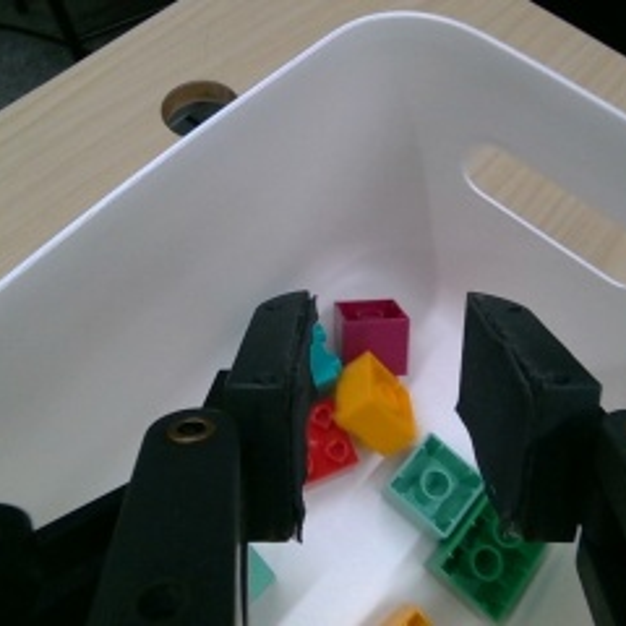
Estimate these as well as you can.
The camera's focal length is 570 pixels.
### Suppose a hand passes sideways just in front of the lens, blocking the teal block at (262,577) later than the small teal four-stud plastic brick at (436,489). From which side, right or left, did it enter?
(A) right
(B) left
A

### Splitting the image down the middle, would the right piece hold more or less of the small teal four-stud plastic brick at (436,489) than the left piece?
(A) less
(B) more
B

